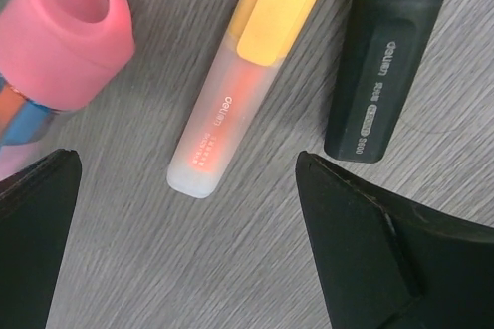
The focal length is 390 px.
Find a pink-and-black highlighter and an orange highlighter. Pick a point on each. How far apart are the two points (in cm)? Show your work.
Pink-and-black highlighter: pixel (394, 20), depth ≈ 12.3 cm
Orange highlighter: pixel (255, 69), depth ≈ 13.7 cm
Gap in the image plane ≈ 4.4 cm
Depth gap = 13.7 - 12.3 = 1.4 cm
Straight-line distance = √(gap in the image plane² + depth gap²) = √(4.4² + 1.4²) = 4.6 cm
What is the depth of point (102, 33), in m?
0.120
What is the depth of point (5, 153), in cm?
14.6
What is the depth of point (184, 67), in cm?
15.9
